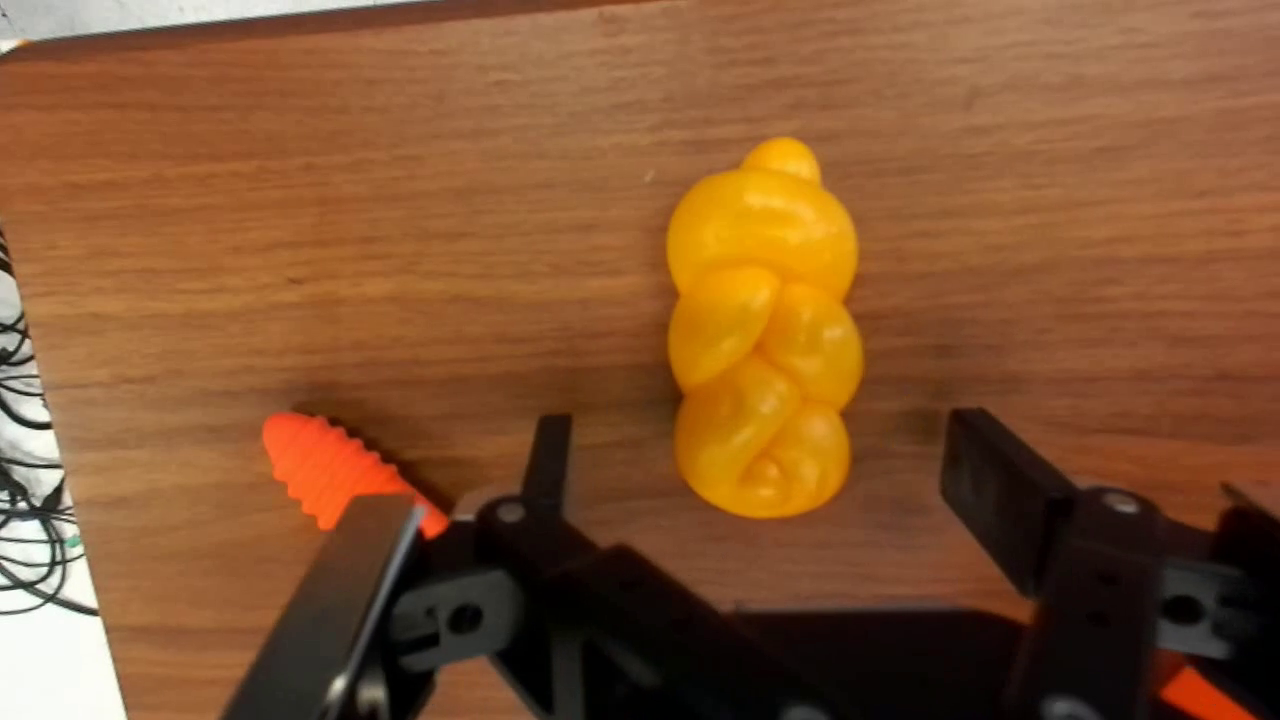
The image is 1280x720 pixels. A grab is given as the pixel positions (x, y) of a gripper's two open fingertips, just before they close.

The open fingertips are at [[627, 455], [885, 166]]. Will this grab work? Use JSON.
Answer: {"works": true}

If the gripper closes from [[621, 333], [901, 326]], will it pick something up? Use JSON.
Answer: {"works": true}

